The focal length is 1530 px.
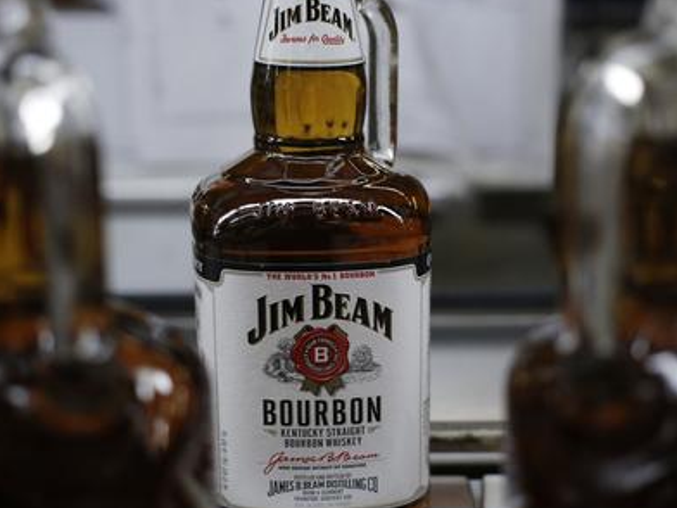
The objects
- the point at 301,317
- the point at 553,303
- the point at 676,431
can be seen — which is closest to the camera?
the point at 676,431

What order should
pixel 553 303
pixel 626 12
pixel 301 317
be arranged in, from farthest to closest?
pixel 626 12 → pixel 553 303 → pixel 301 317

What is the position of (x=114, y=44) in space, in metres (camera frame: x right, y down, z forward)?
(-0.34, -0.32, 2.29)

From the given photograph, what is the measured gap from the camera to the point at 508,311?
101 cm

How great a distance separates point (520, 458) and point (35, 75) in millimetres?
167

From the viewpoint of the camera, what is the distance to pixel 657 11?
1.35ft

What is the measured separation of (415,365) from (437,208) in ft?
4.84

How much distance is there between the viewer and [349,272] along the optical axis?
2.09ft

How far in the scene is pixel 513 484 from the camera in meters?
0.42

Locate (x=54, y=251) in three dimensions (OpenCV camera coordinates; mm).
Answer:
(-75, -1, 400)

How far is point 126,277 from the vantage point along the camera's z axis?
196 centimetres

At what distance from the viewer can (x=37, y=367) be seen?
1.34 feet

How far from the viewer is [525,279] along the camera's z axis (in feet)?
7.07

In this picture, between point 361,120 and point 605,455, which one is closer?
point 605,455

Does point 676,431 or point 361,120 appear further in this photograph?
point 361,120

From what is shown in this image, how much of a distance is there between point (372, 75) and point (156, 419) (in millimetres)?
336

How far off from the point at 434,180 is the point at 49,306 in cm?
179

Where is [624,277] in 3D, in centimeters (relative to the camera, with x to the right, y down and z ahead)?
(8, 1, 41)

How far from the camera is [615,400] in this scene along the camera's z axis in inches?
15.8

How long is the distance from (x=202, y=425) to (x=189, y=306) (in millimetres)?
639

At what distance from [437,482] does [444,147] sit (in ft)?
5.25

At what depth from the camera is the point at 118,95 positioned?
231 centimetres
